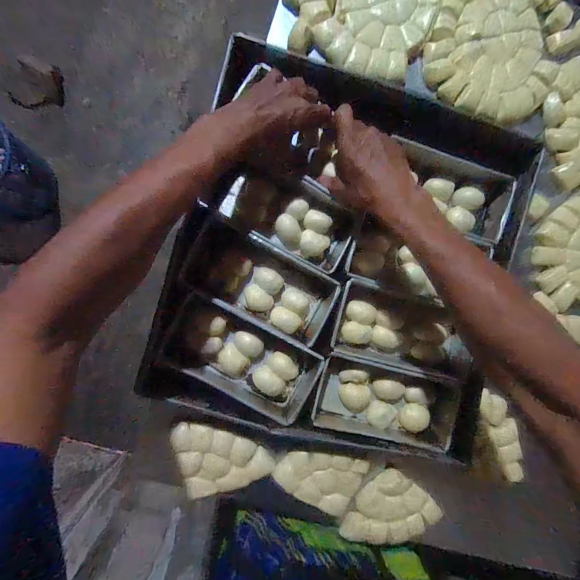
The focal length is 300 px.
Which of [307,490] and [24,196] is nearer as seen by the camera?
[307,490]

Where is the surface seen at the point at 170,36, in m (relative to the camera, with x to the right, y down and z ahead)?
(-0.483, -1.021, 1.205)

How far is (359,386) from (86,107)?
5.099 feet

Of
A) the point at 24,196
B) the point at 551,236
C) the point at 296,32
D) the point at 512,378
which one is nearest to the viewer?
the point at 512,378

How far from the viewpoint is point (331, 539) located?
0.451 m

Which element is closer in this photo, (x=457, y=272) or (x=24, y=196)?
(x=457, y=272)

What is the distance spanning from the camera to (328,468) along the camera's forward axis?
428 mm

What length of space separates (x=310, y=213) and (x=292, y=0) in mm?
304

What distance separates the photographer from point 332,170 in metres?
0.408

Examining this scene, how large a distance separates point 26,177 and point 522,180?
56.44 inches

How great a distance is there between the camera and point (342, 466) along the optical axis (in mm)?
428

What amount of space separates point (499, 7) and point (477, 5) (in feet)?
0.112

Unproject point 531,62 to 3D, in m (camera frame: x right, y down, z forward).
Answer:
(0.360, -0.340, 0.447)

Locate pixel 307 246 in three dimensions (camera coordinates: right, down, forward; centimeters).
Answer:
(2.4, -6.0, 41.3)

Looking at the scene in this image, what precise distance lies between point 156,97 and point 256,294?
1.337 metres

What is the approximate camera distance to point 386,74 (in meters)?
0.434

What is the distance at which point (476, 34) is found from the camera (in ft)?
1.432

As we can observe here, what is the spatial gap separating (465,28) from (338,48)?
0.193m

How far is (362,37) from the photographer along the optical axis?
1.393 ft

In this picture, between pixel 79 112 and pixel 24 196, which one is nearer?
pixel 24 196

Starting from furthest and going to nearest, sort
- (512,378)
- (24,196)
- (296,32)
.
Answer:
(24,196) → (296,32) → (512,378)

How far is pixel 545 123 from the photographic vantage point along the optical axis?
464 mm

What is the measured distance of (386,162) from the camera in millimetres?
328
